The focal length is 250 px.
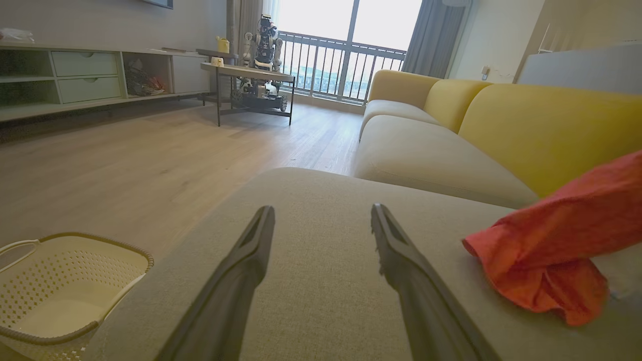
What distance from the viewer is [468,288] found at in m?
0.276

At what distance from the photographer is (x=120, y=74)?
5.131 feet

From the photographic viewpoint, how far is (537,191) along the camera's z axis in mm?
758

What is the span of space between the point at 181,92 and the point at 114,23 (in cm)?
63.2

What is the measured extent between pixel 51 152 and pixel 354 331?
1.689m

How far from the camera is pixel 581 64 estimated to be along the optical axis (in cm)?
104.1

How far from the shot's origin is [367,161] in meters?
0.789

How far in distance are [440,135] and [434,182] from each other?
0.588 m

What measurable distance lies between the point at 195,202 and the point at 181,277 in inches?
33.54

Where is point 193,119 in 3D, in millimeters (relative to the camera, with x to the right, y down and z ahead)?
(-1022, -442, 2003)

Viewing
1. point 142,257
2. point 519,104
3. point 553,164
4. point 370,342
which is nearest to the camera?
point 370,342

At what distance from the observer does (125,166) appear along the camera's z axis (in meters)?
1.170

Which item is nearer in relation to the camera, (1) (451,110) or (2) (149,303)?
(2) (149,303)

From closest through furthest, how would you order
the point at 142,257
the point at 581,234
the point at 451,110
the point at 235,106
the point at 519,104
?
the point at 581,234, the point at 142,257, the point at 519,104, the point at 451,110, the point at 235,106

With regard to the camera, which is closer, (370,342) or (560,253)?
(370,342)

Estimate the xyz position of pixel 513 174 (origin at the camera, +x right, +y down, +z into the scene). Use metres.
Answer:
(0.721, 0.003, 0.885)

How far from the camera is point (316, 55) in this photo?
3401 mm

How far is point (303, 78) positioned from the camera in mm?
3561

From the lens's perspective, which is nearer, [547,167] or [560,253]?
[560,253]

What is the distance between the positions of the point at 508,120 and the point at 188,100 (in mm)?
2747

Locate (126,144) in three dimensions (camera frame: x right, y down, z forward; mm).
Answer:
(-1114, -167, 1395)

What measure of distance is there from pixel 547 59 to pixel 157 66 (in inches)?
104.94

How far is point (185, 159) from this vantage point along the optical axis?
52.72 inches
